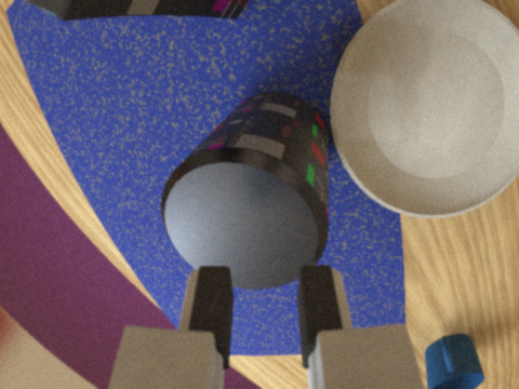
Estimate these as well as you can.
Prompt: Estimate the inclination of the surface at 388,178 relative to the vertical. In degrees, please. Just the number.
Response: 63

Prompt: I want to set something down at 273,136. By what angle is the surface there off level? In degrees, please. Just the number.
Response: 90

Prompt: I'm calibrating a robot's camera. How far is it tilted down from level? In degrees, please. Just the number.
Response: 57

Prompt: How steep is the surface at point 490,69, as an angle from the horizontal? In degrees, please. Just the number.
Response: 1

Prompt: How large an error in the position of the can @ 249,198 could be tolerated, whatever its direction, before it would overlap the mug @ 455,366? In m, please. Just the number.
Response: 0.235

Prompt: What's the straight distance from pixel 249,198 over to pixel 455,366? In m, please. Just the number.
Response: 0.322

